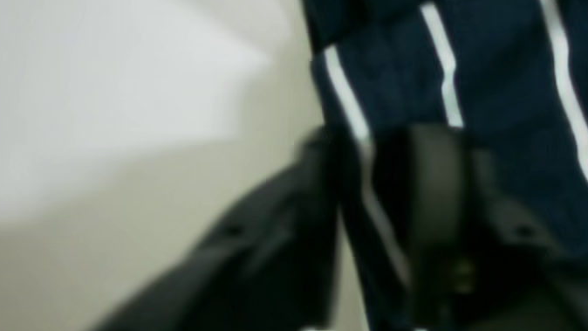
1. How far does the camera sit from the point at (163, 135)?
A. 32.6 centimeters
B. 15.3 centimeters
B
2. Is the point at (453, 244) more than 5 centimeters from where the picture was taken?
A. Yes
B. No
A
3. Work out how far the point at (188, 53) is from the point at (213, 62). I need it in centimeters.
0.8 centimeters
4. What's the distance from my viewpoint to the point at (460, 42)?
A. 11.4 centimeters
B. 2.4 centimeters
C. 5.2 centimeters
A
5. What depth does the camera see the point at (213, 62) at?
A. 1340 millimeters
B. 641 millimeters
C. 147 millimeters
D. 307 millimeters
C
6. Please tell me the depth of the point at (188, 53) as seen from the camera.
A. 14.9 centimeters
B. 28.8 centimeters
A
